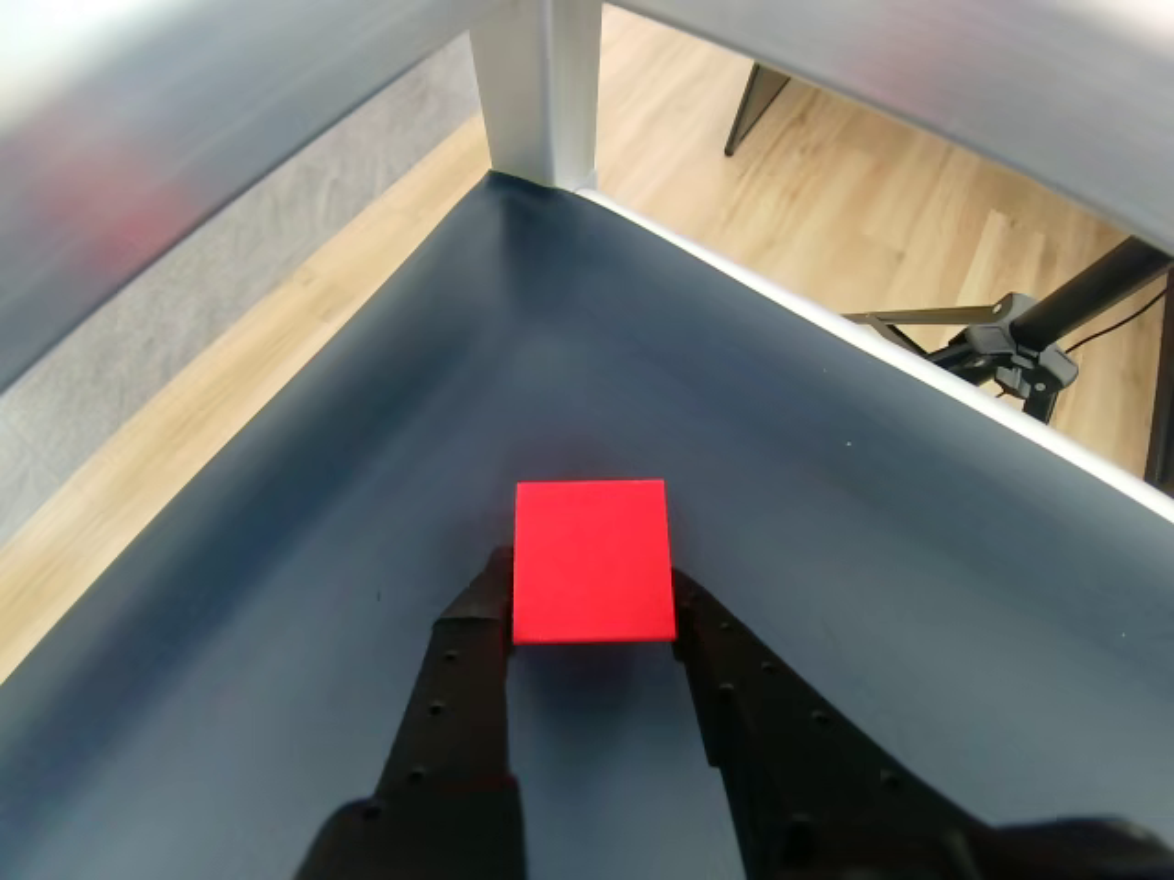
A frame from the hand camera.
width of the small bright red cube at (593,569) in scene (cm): 3.5
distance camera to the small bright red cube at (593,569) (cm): 10.2
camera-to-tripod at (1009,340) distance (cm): 38.5
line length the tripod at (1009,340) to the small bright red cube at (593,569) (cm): 48.1
